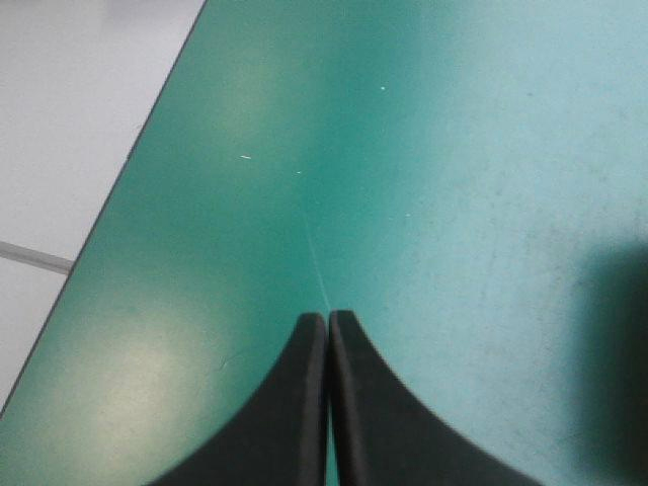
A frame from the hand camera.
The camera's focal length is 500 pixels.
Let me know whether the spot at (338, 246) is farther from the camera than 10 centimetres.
Yes.
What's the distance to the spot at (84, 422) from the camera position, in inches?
11.6 inches.
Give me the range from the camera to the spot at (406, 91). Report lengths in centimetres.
36.0 centimetres.
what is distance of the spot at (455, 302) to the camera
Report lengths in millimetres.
315 millimetres.
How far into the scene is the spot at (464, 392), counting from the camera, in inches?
11.8 inches.
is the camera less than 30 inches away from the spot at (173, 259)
Yes.
